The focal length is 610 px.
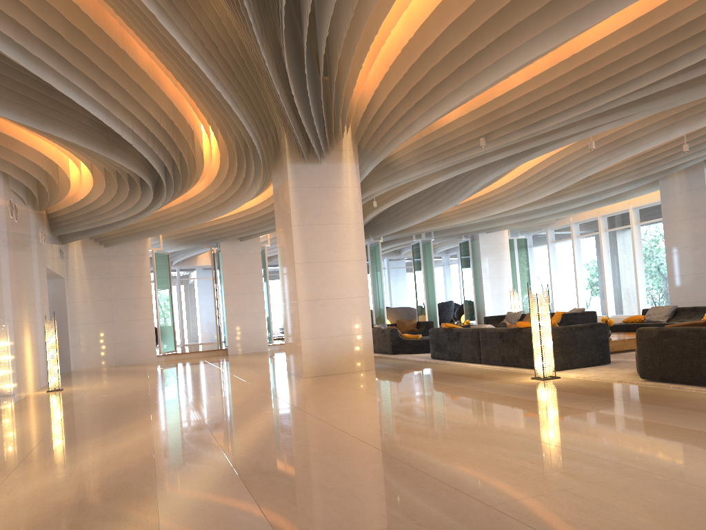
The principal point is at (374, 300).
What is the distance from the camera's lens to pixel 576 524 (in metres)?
2.64

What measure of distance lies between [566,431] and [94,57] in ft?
18.9

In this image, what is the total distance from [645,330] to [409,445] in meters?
3.40

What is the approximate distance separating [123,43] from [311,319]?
4.99 metres

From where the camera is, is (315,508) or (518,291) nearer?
(315,508)

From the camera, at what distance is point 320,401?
7077mm

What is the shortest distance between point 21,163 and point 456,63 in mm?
7308

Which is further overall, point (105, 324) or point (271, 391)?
point (105, 324)

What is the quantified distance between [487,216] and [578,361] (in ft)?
34.1

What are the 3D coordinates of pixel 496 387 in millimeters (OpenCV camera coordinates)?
(1414, 1005, 7056)

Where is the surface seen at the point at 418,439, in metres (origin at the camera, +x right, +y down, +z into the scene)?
(0.33, 1.04, 4.58)

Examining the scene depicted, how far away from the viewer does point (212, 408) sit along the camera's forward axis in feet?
23.5

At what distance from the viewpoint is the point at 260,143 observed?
354 inches

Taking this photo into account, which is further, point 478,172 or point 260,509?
point 478,172

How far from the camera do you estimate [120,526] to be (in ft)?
10.2

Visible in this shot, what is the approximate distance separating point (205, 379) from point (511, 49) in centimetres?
775

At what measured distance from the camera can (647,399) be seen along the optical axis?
548 centimetres

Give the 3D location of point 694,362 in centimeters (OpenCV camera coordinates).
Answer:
(308, 60, 588)

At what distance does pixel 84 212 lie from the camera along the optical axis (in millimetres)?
13989

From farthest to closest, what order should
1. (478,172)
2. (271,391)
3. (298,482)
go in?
1. (478,172)
2. (271,391)
3. (298,482)

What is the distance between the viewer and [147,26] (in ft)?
18.8

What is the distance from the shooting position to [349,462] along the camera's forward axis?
4045 millimetres

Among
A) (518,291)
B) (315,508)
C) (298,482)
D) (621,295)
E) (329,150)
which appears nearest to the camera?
(315,508)
